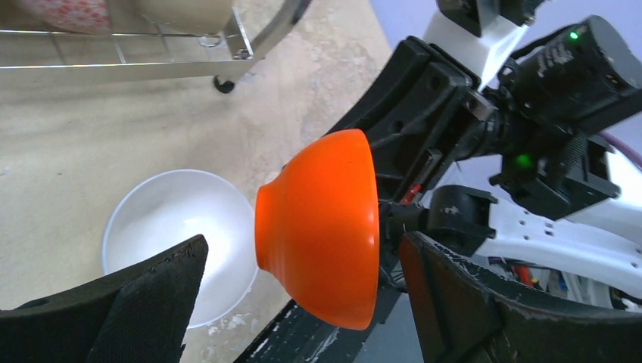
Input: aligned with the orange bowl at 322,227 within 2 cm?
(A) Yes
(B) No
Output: A
